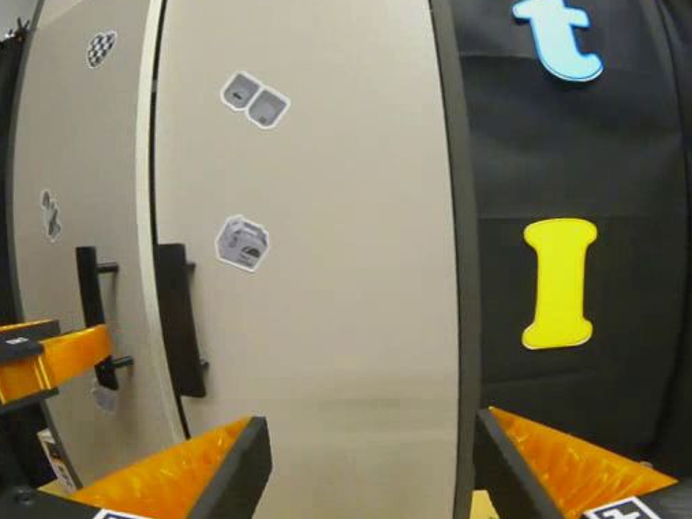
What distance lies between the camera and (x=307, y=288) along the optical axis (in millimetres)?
332

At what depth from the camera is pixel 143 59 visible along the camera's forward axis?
321 mm

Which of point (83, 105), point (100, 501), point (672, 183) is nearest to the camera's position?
point (100, 501)

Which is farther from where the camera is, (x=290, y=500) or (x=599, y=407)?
(x=599, y=407)

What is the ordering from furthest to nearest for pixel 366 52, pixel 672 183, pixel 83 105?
pixel 672 183 > pixel 83 105 > pixel 366 52

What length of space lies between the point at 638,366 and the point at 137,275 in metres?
1.12

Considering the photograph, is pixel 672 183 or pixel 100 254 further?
pixel 672 183

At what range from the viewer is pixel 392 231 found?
32.1 centimetres

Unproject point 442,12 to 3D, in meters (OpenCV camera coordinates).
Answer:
(0.079, -0.229, 0.297)

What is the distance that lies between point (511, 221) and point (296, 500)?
0.76m

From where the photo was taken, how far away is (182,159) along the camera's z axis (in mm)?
331

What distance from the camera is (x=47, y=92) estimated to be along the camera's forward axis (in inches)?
14.56

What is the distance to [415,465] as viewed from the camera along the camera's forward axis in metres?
0.34

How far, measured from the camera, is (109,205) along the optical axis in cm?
34.3

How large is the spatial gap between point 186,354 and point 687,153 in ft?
3.87

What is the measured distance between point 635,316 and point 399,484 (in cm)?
85.2

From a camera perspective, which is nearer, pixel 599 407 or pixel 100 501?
pixel 100 501

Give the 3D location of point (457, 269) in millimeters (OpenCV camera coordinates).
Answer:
(84, 10, 320)

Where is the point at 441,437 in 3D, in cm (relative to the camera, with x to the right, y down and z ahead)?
(7.9, 17.4, 33.6)

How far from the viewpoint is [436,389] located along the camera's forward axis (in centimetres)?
33.1

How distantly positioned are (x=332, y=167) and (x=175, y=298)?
0.16m

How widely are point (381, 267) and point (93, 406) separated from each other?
36.0 centimetres

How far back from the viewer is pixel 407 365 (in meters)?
0.33
